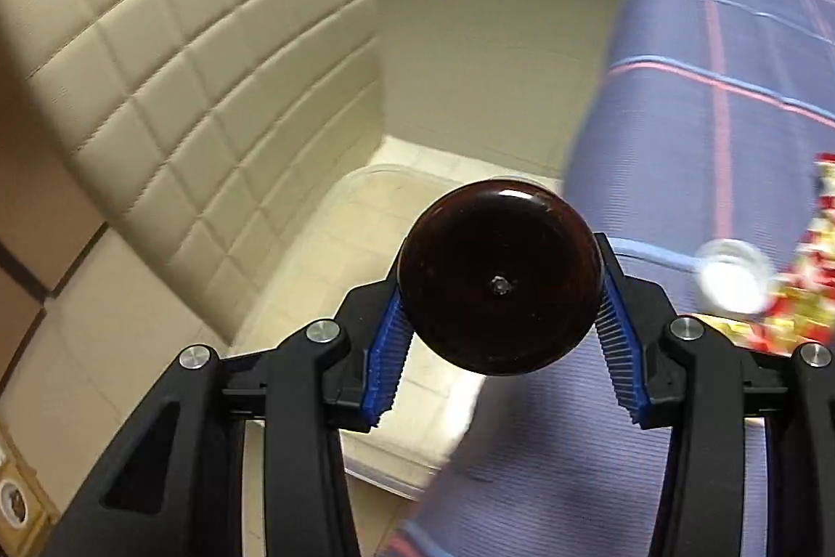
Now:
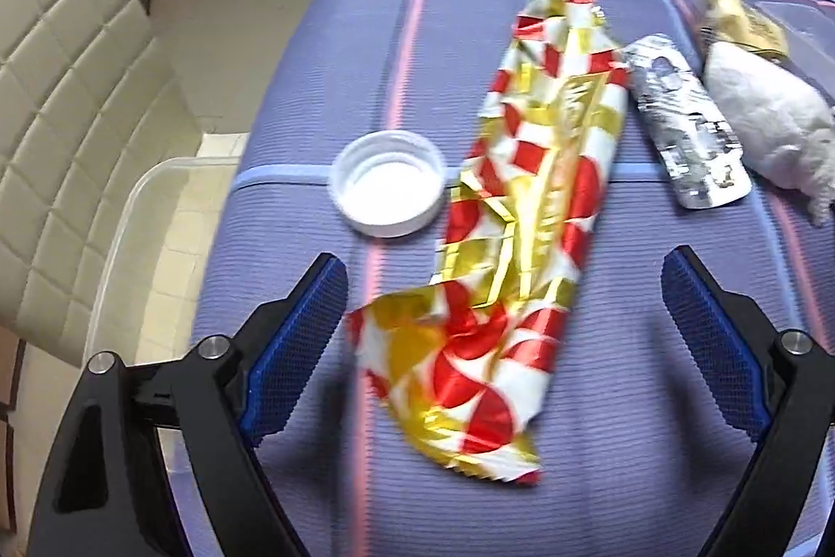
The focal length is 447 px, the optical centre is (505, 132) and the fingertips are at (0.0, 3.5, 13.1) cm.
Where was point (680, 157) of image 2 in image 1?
out of view
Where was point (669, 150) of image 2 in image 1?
out of view
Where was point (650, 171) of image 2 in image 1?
out of view
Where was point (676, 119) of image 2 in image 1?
out of view
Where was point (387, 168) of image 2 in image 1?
[731, 269]
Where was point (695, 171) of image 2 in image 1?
out of view
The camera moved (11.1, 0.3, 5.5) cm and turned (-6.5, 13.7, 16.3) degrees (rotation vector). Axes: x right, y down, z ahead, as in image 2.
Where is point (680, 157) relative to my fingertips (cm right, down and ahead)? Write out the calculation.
Same point in image 1: out of view, so can't triangulate
Depth by eye ≈ 16.0 cm
Right of the camera ≈ 6.7 cm
Down from the camera ≈ 1.0 cm
From the fingertips = (right, down, depth) - fingertips = (6.7, 1.0, 16.0) - (0.0, 3.5, 13.1) = (6.7, -2.5, 2.9) cm
Would the fingertips close on that exact spot? no
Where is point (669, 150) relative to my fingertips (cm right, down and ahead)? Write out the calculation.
Same point in image 1: out of view, so can't triangulate
Depth by eye ≈ 16.3 cm
Right of the camera ≈ 6.3 cm
Down from the camera ≈ 0.7 cm
From the fingertips = (right, down, depth) - fingertips = (6.3, 0.7, 16.3) - (0.0, 3.5, 13.1) = (6.3, -2.8, 3.2) cm
Would the fingertips close on that exact spot? no
